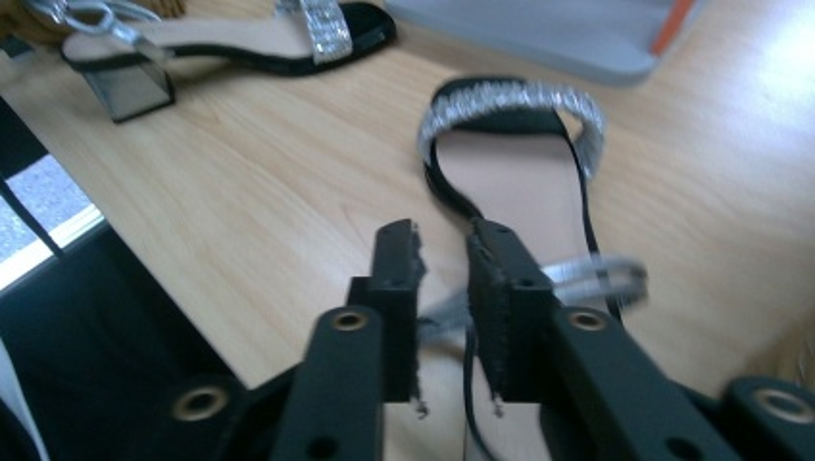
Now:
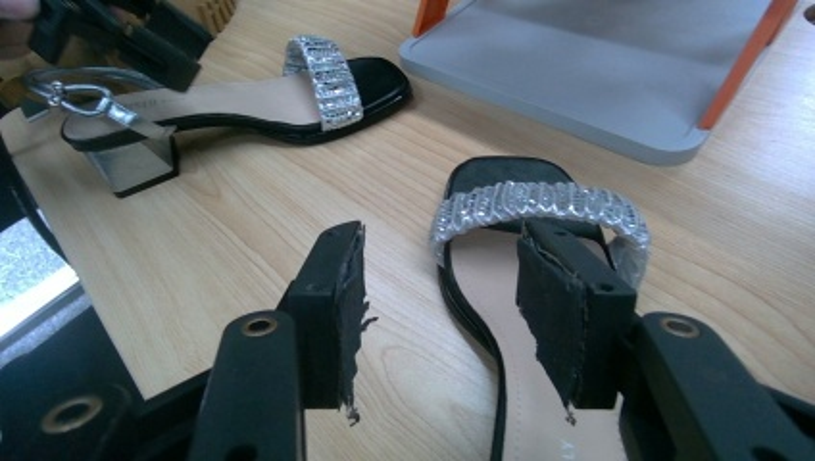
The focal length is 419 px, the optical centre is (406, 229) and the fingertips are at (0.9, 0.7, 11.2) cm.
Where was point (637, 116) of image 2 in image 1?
[598, 46]
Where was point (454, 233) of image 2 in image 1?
[440, 128]
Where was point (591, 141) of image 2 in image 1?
[558, 70]
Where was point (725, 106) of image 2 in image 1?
[672, 36]
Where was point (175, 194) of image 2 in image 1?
[174, 121]
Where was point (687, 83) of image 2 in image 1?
[640, 21]
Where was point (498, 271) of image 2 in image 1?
[480, 164]
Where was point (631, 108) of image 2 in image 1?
[593, 40]
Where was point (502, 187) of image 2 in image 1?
[480, 86]
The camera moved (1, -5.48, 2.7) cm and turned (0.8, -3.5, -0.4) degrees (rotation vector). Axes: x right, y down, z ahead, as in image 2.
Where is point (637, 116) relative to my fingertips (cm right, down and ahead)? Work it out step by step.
Same point in image 1: (598, 46)
Lens distortion: small
With the camera's turn undone = (598, 46) rotated by (-0.8, 3.5, 0.4) degrees = (630, 49)
Shift in y = 49 - 116 = -67 px
Pixels from centre = 49 - 229 = -180 px
Depth = (focal length * move down - pixels from centre * move ahead) / shift = (419 * (-5.48) - (-180) * 2.7) / (-67) = (-2296.12 - (-486)) / (-67) = -1810.12 / (-67) = 27.0 cm
Right of the camera ≈ 15.0 cm
Down from the camera ≈ -7.4 cm
Offset = (right, down, depth) - fingertips = (15.0, -7.4, 27.0) - (0.9, 0.7, 11.2) = (14.1, -8.1, 15.8) cm
Would the fingertips close on that exact spot? no
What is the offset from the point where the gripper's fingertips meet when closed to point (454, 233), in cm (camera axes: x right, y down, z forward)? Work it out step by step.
Same point in image 1: (440, 128)
Lens distortion: small
With the camera's turn undone = (440, 128) rotated by (-0.8, 3.5, 0.4) degrees = (466, 134)
Shift in y = 134 - 233 = -99 px
Pixels from centre = 134 - 229 = -95 px
Depth = (focal length * move down - pixels from centre * move ahead) / shift = (419 * (-5.48) - (-95) * 2.7) / (-99) = (-2296.12 - (-256.5)) / (-99) = -2039.62 / (-99) = 20.6 cm
Right of the camera = (x - centre x) * depth / focal length = (454 - 406) * 20.6 / 419 = 2.4 cm
Down from the camera = (y - centre y) * depth / focal length = (233 - 229) * 20.6 / 419 = 0.2 cm
Offset = (right, down, depth) - fingertips = (2.4, 0.2, 20.6) - (0.9, 0.7, 11.2) = (1.5, -0.5, 9.4) cm
Would the fingertips close on that exact spot? no
